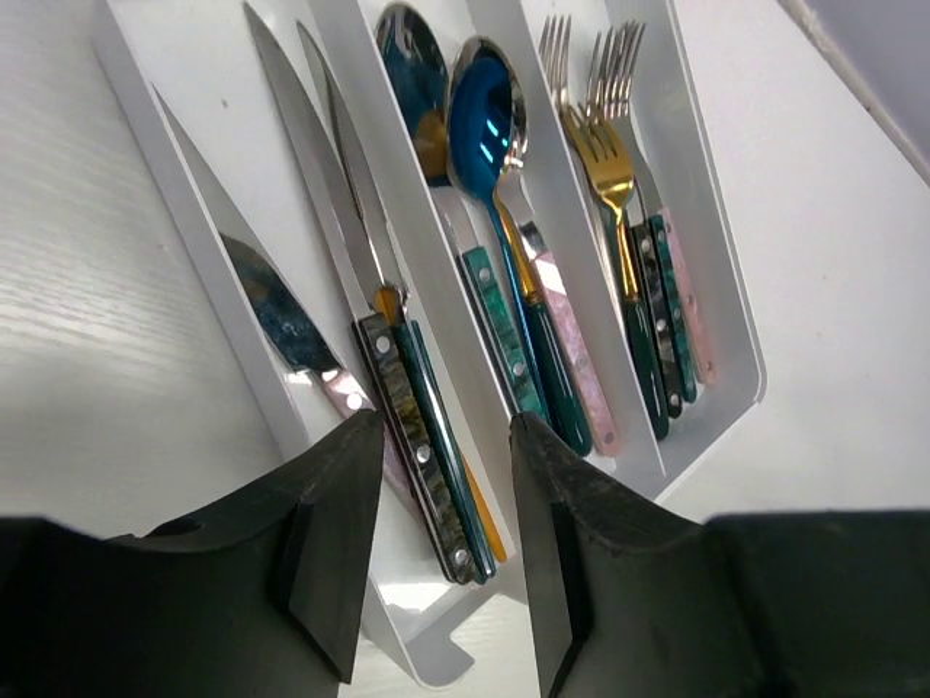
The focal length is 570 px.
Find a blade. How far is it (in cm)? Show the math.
Location: (340, 221)
Opposite edges: (298, 162), (333, 149)
Apparent size = sqrt((333 - 298)**2 + (162 - 149)**2) = 37 px
Actual size ~ 1.5 cm
Depth = focal length * actual size / apparent size = 570 * 1.5 / 37 = 23.1 cm
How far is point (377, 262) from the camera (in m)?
0.222
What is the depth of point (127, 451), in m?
0.180
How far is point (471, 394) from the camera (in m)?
0.248
